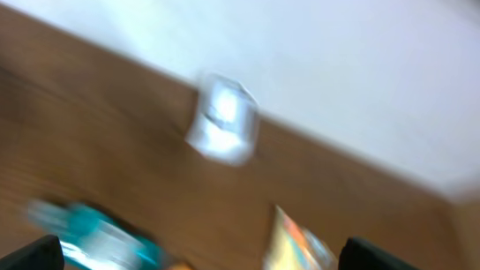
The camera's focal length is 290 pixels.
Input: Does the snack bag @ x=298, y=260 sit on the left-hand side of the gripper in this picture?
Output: no
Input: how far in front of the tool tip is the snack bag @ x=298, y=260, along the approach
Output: 0.273 metres
